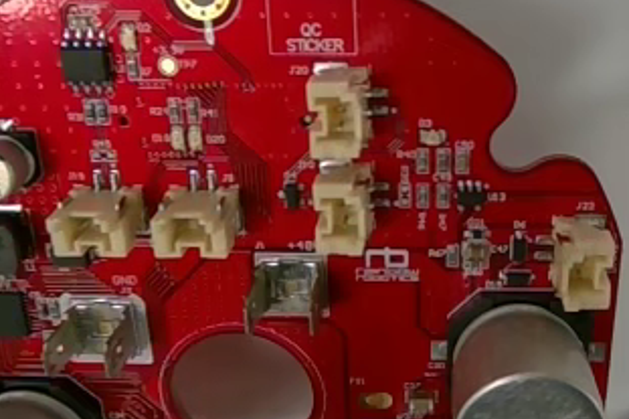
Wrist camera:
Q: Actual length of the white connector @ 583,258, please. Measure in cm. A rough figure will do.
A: Approx. 1 cm
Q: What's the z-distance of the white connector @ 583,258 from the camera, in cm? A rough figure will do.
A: Approx. 9 cm
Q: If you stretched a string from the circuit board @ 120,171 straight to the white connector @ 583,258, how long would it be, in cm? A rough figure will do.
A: Approx. 5 cm
